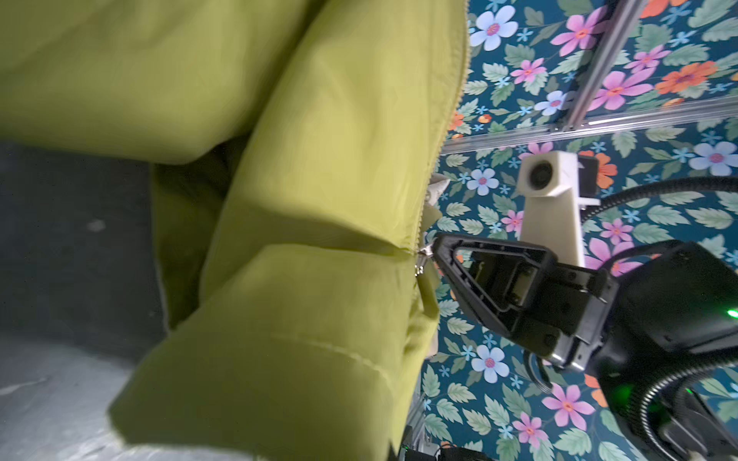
How far from the camera would you say point <609, 242> is (m)? Round it. -> about 0.65 metres
Camera-wise, point <577, 295> or point <608, 98>, which is closer? -> point <577, 295>
What's the camera depth reading for point <97, 55> (m)? Round it. -> about 0.06 metres
